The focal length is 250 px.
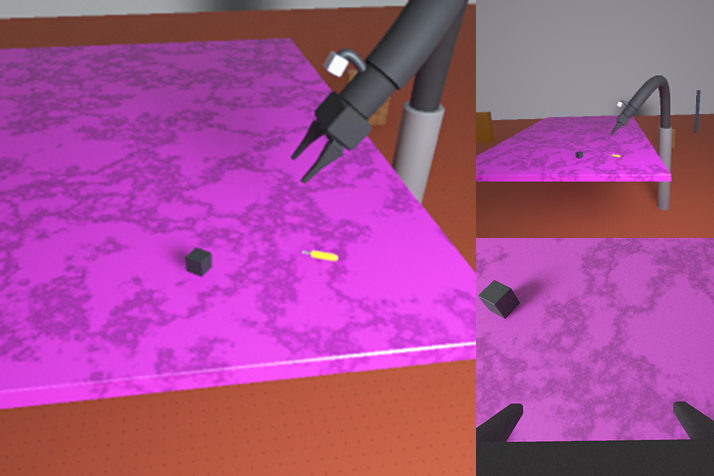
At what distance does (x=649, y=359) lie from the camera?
247 mm

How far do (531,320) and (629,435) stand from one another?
16.6 centimetres

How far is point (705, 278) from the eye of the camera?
28.5cm

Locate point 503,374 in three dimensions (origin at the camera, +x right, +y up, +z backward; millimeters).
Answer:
(-94, -19, -260)

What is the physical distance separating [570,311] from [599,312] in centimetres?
3.3

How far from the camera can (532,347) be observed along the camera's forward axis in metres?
0.270

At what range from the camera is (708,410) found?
8.60 inches

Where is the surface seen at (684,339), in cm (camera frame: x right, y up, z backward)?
(9.1, 1.8, -25.3)

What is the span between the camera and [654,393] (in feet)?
0.759

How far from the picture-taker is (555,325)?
0.280m

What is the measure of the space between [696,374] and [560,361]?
0.134 metres

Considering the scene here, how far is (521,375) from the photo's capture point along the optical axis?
257 millimetres

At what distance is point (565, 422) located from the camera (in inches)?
9.05

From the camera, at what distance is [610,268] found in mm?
309

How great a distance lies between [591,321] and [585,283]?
0.057 m

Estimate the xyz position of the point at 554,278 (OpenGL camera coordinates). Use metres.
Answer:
(-0.051, 0.097, -0.313)
